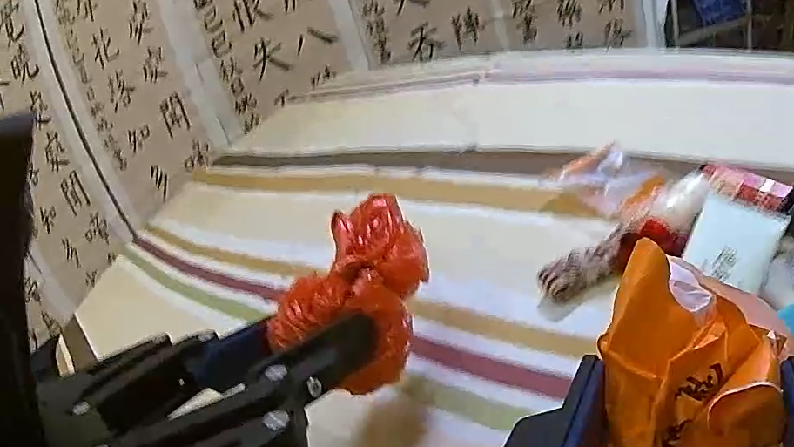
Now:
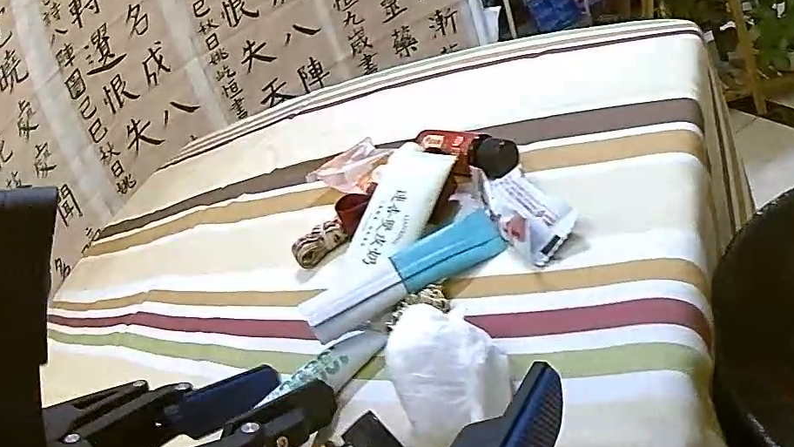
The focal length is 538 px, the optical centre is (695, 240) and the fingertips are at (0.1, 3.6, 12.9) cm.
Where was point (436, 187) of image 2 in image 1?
[768, 253]
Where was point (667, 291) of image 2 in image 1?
out of view
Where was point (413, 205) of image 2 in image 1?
[745, 272]
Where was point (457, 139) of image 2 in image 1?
[762, 187]
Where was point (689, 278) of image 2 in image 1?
out of view
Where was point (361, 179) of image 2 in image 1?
[629, 203]
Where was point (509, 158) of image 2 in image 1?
out of view
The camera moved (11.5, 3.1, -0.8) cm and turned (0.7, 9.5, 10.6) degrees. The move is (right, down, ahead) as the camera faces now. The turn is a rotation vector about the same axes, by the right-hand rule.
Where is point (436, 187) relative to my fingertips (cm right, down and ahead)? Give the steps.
Match in image 1: (768, 253)
Lens distortion: too large to triangulate
Depth by eye ≈ 22.7 cm
Right of the camera ≈ -11.9 cm
Down from the camera ≈ -2.4 cm
Offset = (right, down, depth) − fingertips = (-11.9, -2.4, 22.7) − (0.1, 3.6, 12.9) = (-12.0, -6.0, 9.8) cm
Would closing now pinch that exact spot? no
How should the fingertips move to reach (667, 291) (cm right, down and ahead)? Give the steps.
Match in image 1: out of view, so can't triangulate
Depth by eye ≈ 19.3 cm
Right of the camera = (x − centre x) × depth ÷ focal length = (667 − 695) × 19.3 ÷ 538 = -1.0 cm
Down from the camera = (y − centre y) × depth ÷ focal length = (291 − 240) × 19.3 ÷ 538 = 1.8 cm
Offset = (right, down, depth) − fingertips = (-1.0, 1.8, 19.3) − (0.1, 3.6, 12.9) = (-1.1, -1.8, 6.4) cm
Would closing now pinch that exact spot? no
